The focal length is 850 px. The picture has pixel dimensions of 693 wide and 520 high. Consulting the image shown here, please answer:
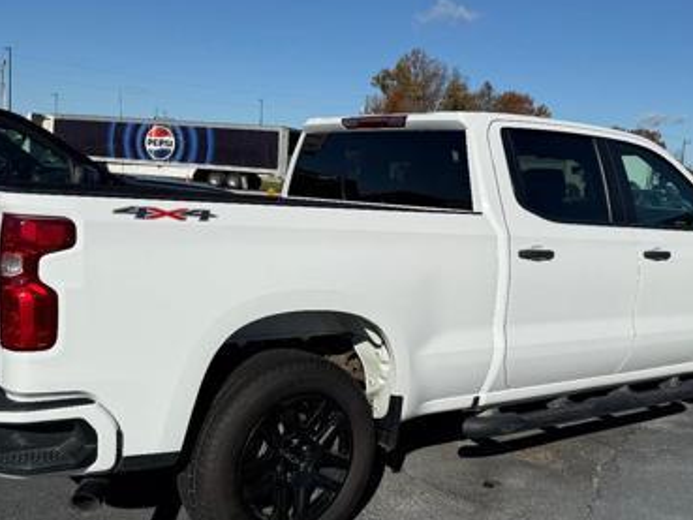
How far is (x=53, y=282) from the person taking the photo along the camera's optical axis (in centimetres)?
287

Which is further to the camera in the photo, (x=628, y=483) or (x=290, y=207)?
(x=628, y=483)

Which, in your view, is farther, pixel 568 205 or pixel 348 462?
pixel 568 205

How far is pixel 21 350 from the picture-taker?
2.89 metres

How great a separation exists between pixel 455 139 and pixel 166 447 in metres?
2.23

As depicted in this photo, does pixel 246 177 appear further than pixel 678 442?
Yes

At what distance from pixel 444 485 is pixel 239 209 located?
6.93 ft

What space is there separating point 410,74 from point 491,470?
5740cm

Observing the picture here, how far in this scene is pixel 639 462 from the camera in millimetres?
4999

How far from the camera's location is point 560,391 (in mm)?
4612

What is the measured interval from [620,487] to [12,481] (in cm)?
320

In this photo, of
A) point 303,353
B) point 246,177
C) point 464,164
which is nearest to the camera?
point 303,353

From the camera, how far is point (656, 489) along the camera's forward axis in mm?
4578

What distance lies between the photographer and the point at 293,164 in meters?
5.62

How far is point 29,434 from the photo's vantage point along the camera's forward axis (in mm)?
2964

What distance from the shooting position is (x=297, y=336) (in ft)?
11.7

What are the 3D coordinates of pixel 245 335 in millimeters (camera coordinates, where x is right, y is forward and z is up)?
(-406, 3433, -302)

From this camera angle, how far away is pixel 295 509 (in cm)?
359

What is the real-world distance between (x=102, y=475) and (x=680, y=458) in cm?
356

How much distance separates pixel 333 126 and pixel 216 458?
2.54m

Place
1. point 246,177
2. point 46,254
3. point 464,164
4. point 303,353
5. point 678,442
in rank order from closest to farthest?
point 46,254 → point 303,353 → point 464,164 → point 678,442 → point 246,177

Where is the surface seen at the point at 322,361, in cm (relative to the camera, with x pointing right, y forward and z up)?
(-10, 358, -43)

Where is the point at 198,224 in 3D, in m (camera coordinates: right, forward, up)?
(-0.54, 3.13, 0.13)
